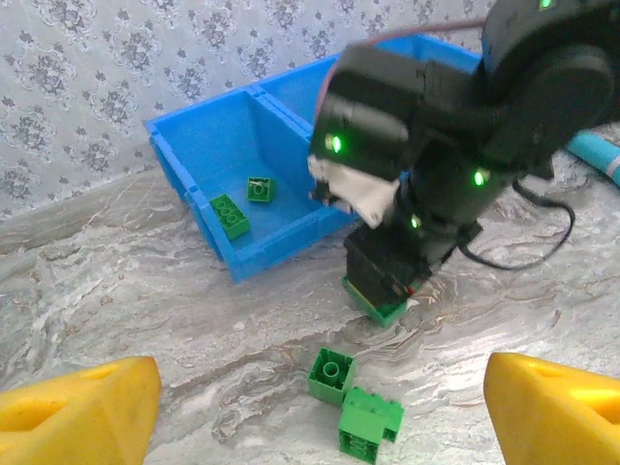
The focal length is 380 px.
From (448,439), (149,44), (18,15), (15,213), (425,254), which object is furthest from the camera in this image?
(15,213)

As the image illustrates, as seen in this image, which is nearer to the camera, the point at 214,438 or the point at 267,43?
the point at 214,438

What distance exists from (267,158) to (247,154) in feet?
0.129

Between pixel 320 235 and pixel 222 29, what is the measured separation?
1.177 feet

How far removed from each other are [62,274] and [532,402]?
1.759ft

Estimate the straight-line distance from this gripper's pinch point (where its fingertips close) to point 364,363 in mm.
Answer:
290

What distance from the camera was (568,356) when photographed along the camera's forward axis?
0.353m

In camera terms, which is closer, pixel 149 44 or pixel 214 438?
pixel 214 438

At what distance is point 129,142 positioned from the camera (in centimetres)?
59.7

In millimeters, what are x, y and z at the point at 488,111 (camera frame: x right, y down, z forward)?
(86, -60, 187)

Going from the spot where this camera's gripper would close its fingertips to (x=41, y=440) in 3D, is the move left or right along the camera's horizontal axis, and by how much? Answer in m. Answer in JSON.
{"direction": "left", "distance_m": 0.043}

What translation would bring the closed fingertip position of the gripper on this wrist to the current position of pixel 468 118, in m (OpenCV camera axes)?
(0.078, -0.094, 0.103)

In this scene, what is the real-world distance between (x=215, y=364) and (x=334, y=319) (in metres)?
0.128

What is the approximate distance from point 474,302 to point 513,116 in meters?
0.272

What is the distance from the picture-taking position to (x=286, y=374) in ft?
1.193

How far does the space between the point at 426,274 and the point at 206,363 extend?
233 millimetres

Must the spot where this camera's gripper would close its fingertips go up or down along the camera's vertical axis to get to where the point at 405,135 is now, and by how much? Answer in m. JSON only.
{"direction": "up", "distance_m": 0.090}

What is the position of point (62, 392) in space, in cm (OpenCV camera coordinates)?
(-4.8, 3.0, 7.1)

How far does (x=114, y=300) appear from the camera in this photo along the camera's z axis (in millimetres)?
438

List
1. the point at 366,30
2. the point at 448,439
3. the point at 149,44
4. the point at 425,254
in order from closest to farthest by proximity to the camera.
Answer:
the point at 425,254
the point at 448,439
the point at 149,44
the point at 366,30

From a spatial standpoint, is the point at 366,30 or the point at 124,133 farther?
the point at 366,30

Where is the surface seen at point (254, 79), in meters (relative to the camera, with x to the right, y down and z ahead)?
(-0.101, -0.256, 0.633)

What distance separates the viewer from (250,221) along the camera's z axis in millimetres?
505

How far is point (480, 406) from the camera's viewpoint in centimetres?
33.0

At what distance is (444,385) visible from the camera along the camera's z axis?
0.345 m

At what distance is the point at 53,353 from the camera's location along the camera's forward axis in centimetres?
39.7

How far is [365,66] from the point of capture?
20.3 cm
